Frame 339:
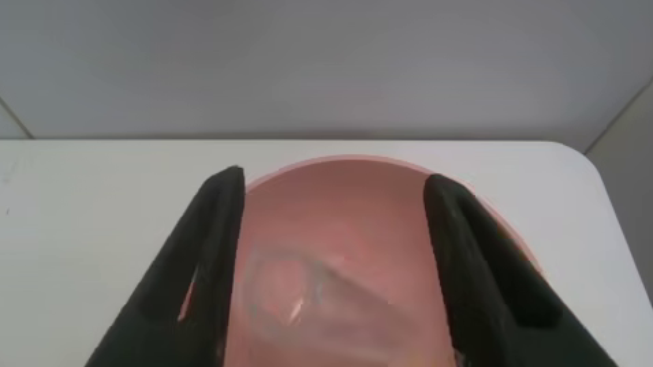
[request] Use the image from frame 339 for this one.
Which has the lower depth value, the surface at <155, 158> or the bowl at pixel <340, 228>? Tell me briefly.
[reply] The bowl at pixel <340, 228> is the nearer one.
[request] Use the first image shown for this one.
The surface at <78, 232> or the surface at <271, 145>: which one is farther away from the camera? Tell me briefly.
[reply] It's the surface at <271, 145>.
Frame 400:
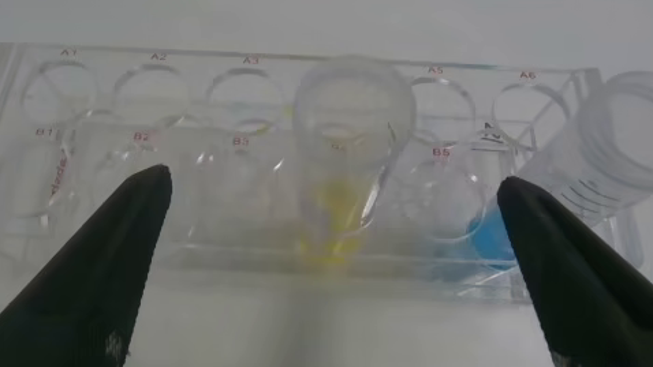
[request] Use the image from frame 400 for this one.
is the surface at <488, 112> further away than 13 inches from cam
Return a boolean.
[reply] false
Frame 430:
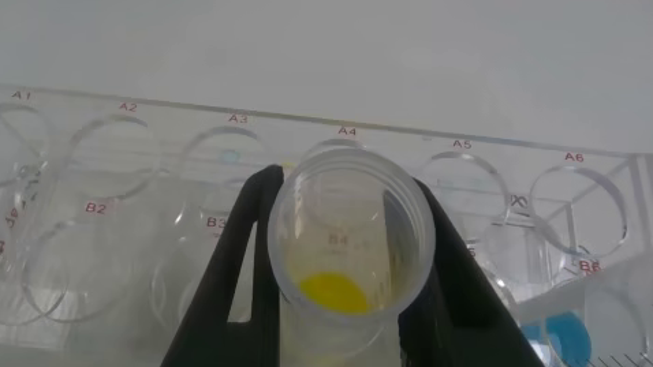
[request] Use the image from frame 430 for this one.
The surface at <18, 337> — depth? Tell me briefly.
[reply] The depth is 6.7 inches.
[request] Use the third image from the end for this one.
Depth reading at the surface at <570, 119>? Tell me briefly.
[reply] Maybe 12.2 inches.
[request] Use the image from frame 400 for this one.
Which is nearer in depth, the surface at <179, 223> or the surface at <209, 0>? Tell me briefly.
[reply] That would be the surface at <179, 223>.
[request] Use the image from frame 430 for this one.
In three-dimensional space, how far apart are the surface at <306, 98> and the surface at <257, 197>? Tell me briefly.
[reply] They're about 5.6 inches apart.
